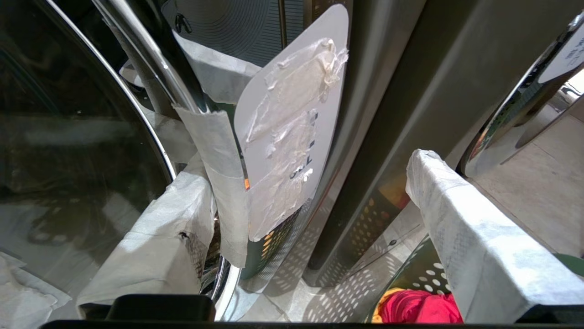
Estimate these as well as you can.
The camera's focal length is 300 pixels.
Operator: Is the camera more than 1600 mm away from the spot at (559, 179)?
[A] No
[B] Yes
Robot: A
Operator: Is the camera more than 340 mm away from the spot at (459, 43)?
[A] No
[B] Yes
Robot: A
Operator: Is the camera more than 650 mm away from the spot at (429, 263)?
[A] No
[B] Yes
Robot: A
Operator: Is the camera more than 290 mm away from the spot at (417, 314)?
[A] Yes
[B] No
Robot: A
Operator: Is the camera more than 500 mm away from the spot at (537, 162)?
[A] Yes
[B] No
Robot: A
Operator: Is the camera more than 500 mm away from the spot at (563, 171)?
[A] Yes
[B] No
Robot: A
